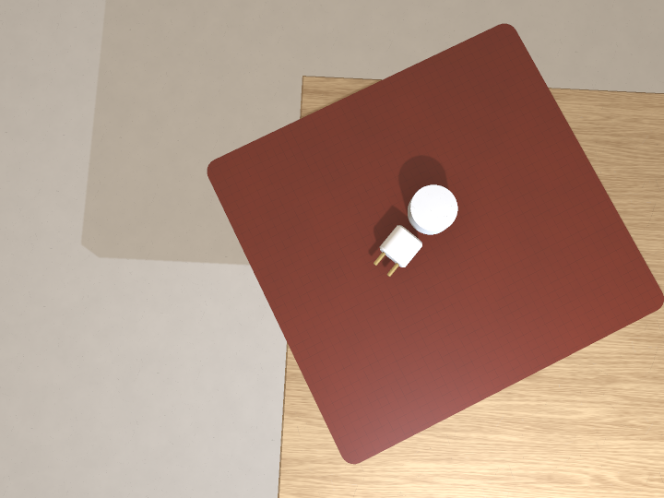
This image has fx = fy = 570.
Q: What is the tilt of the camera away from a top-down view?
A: Roughly 7 deg
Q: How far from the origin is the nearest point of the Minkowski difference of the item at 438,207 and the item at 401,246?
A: Roughly 1 cm
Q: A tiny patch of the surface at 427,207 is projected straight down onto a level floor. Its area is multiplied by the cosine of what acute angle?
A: Roughly 0 deg
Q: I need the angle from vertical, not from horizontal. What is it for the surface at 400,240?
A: Roughly 89 deg
